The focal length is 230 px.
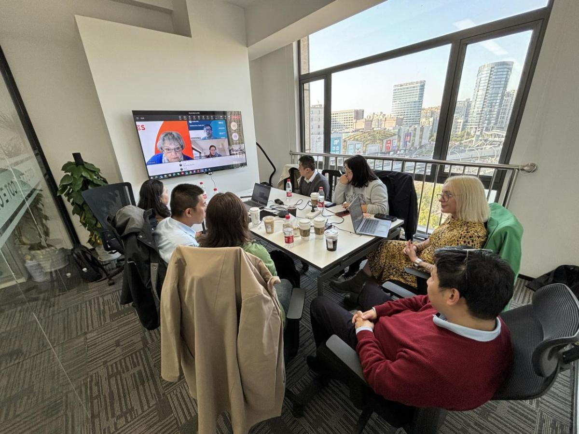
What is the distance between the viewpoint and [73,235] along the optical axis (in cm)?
290

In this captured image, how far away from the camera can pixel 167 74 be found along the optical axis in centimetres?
277

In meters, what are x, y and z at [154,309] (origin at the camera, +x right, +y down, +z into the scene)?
(-0.95, 0.65, 1.60)

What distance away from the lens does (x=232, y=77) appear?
323cm

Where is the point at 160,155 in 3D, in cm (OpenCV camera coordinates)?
(-160, -76, 283)

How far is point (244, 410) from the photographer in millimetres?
941

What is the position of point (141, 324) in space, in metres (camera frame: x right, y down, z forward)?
(-1.26, 0.92, 1.95)

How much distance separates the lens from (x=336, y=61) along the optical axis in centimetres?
338

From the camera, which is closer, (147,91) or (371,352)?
(371,352)

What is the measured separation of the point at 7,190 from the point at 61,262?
1.13 metres

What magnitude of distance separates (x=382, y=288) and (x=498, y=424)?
33.8 inches

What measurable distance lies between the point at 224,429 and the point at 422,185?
2.97m

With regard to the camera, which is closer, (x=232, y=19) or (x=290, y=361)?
(x=290, y=361)

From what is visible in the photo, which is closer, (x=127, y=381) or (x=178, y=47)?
(x=127, y=381)

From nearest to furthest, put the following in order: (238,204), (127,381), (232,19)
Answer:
1. (238,204)
2. (127,381)
3. (232,19)

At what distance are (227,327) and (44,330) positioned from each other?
1.14 metres

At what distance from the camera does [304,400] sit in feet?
4.33

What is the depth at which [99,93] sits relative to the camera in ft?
7.91

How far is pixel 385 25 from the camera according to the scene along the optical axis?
2740mm

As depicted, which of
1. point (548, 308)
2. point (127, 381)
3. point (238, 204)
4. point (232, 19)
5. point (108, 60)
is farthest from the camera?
point (232, 19)

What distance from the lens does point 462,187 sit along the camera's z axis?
1.47 metres

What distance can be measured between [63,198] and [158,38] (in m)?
2.21

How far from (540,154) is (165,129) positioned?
12.4ft
